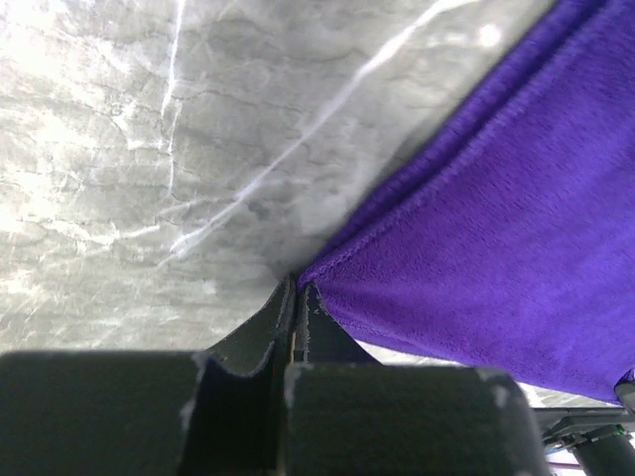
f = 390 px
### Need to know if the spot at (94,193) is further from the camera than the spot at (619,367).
Nope

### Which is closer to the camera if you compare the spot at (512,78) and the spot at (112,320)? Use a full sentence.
In this photo, of the spot at (512,78) and the spot at (112,320), the one closer to the camera is the spot at (512,78).

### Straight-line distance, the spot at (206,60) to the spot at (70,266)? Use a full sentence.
The distance separating the spot at (206,60) and the spot at (70,266) is roughly 8.1 cm.

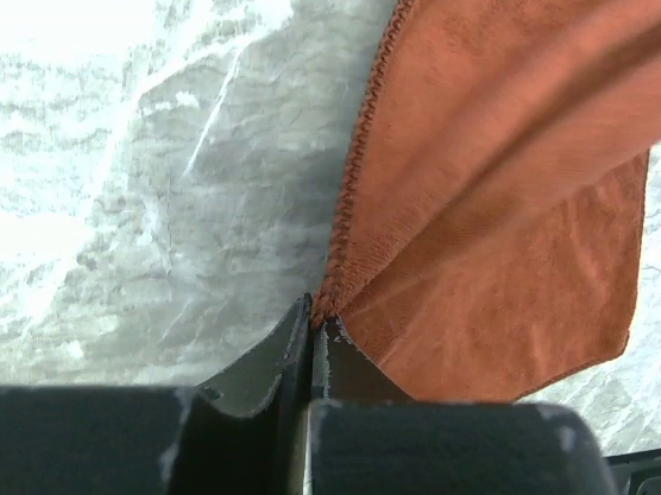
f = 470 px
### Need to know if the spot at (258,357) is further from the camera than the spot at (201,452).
Yep

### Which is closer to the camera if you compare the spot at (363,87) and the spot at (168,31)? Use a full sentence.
In this photo, of the spot at (363,87) and the spot at (168,31), the one closer to the camera is the spot at (168,31).

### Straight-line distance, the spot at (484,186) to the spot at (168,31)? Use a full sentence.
The distance separating the spot at (484,186) and the spot at (168,31) is roughly 16.4 cm.

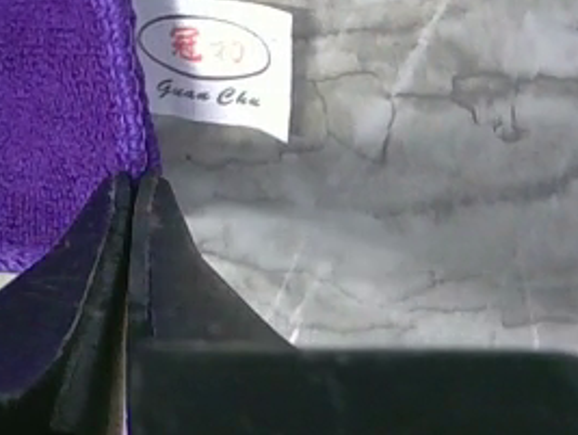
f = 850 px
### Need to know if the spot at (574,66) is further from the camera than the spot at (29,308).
Yep

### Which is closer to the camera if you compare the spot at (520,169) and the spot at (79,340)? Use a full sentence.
In this photo, of the spot at (520,169) and the spot at (79,340), the one closer to the camera is the spot at (79,340).

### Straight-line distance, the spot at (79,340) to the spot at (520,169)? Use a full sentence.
The distance separating the spot at (79,340) and the spot at (520,169) is roughly 8.4 cm.

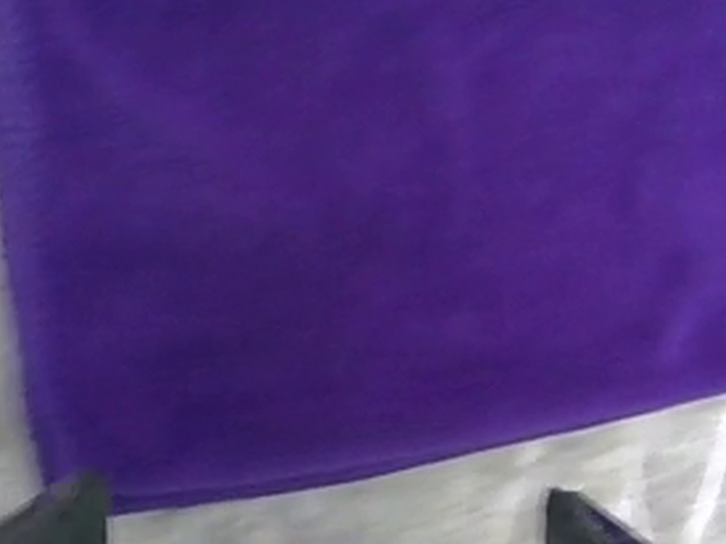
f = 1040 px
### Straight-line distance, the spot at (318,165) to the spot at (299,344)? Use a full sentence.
The distance separating the spot at (318,165) and the spot at (299,344) is roughly 4.9 cm.

